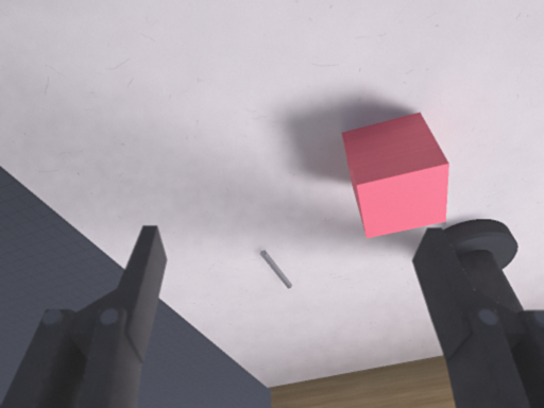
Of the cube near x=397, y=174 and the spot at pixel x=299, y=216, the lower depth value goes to the cube near x=397, y=174.
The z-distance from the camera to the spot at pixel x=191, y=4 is 8.9 in.
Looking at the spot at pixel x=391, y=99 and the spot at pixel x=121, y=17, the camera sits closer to the spot at pixel x=121, y=17.
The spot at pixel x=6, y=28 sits 9.1 in from the camera.
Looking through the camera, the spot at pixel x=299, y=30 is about 9.4 in away.
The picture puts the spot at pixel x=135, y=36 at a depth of 9.3 in.
